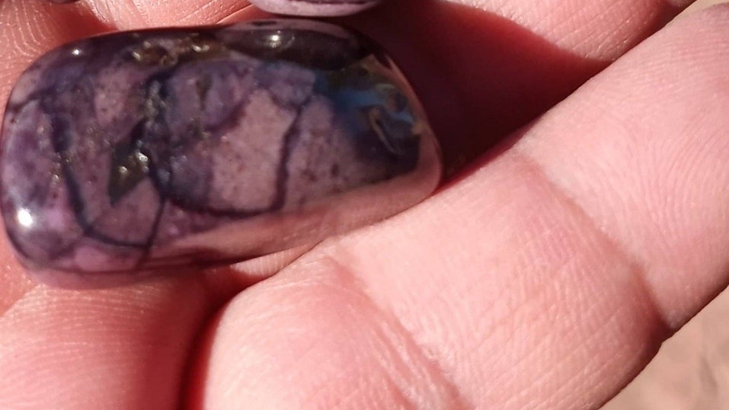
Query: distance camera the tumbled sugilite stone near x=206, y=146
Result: The tumbled sugilite stone near x=206, y=146 has a depth from the camera of 14.1 cm.
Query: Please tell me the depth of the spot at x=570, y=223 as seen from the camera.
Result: The distance between the lens and the spot at x=570, y=223 is 14.3 cm.
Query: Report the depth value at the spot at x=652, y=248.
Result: In this image, the depth of the spot at x=652, y=248 is roughly 14.2 cm.
